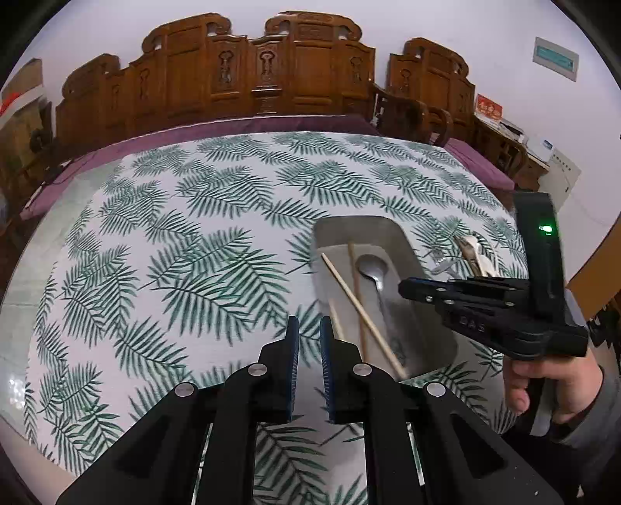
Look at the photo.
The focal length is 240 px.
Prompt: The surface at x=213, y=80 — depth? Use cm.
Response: 90.7 cm.

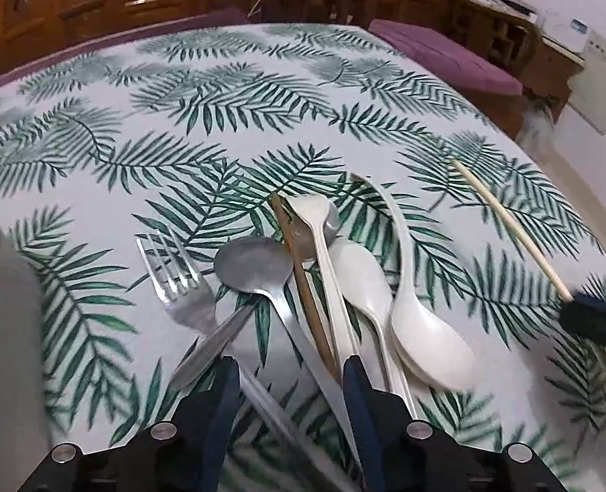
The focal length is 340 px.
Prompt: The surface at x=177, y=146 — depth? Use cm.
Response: 26.5 cm.

